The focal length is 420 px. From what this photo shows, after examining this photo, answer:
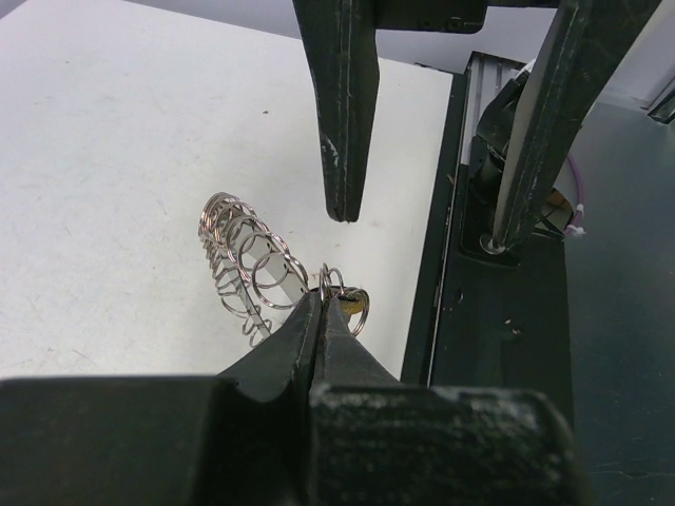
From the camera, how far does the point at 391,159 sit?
1.767 feet

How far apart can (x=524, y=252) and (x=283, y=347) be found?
44.4 cm

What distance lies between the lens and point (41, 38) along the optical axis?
0.615 meters

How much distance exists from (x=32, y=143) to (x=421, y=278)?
0.495 m

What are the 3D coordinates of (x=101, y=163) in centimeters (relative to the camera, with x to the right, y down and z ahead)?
(-28.1, -11.3, 49.4)

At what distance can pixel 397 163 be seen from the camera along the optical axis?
1.758ft

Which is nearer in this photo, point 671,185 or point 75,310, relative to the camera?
point 75,310

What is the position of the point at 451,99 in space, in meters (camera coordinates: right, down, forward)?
(0.176, -0.239, 0.623)

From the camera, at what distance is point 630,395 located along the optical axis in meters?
0.395

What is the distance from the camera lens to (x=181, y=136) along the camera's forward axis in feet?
1.737

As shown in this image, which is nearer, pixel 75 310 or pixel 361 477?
pixel 361 477

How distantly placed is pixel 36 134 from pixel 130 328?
30.9 cm

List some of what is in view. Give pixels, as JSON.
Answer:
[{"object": "keyring", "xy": [248, 264]}]

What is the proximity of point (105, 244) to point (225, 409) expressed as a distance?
0.462m

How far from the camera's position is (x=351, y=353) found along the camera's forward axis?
0.301 feet

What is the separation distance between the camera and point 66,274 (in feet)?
1.357

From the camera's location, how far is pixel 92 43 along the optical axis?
0.619 metres

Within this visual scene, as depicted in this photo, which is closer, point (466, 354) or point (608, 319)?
point (466, 354)
